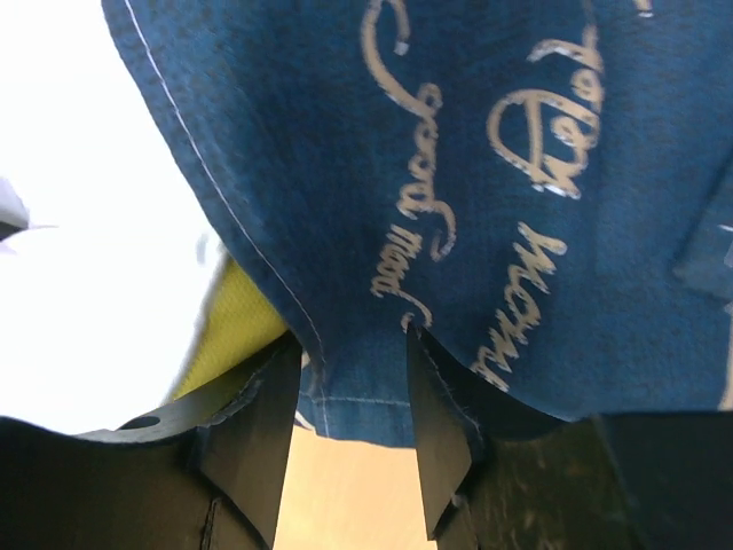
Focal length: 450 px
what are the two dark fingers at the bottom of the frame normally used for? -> They are used to grasp and hold objects.
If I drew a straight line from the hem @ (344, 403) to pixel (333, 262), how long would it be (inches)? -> 2.4 inches
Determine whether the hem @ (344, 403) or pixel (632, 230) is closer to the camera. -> pixel (632, 230)
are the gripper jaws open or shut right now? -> open
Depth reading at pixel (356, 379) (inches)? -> 6.4 inches
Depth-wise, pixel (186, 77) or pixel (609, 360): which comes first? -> pixel (186, 77)
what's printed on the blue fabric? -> light beige cursive-style lettering
